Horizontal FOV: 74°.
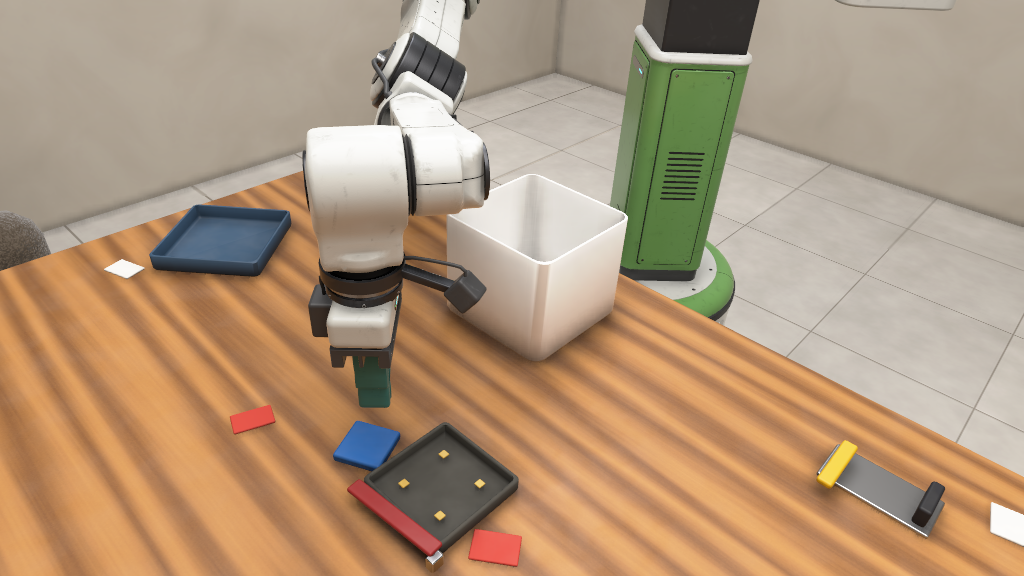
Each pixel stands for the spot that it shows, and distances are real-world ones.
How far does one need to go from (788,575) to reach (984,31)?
8.885 ft

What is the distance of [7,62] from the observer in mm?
2031

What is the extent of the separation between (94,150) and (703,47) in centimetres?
211.5

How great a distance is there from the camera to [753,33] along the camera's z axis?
308.2 centimetres

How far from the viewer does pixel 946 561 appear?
603mm

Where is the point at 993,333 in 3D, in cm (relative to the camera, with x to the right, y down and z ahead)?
(147.5, 13.9, 208.8)

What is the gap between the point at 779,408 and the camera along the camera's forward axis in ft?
2.464

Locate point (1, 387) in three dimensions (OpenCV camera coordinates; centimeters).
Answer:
(-54.1, 10.5, 72.2)

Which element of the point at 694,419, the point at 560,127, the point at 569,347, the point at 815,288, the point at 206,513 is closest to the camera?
the point at 206,513

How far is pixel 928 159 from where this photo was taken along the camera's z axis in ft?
9.177

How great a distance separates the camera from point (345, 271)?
529 mm

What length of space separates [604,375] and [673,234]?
0.560m

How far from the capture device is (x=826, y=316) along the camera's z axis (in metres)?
2.119

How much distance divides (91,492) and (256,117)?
233.4cm

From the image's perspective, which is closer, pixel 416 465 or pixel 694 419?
pixel 416 465

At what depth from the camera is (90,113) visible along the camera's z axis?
7.395ft

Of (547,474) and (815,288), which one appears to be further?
(815,288)

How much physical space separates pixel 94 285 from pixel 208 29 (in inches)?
73.69

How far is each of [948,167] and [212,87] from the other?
2894 millimetres

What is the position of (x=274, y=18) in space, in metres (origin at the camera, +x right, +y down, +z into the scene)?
(-0.899, -1.020, 2.578)

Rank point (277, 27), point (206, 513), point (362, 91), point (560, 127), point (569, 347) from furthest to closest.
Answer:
1. point (560, 127)
2. point (362, 91)
3. point (277, 27)
4. point (569, 347)
5. point (206, 513)

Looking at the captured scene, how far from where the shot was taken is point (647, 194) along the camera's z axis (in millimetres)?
1221

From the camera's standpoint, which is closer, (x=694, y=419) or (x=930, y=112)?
(x=694, y=419)
